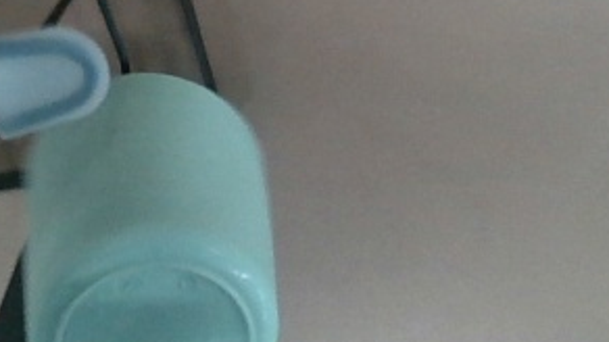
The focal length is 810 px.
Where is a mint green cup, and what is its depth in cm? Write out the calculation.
Position in the image: (153, 324)
Edges: (23, 266), (272, 246)
Apparent span = sqrt((272 - 23)^2 + (266 - 246)^2) = 250 px
Actual span ≈ 7.0 cm
Distance from the camera = focal length * actual span / apparent span = 810 * 7.0 / 250 = 22.7 cm
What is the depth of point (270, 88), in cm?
32.0
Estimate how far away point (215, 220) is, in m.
0.211
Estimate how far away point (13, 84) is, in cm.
15.3
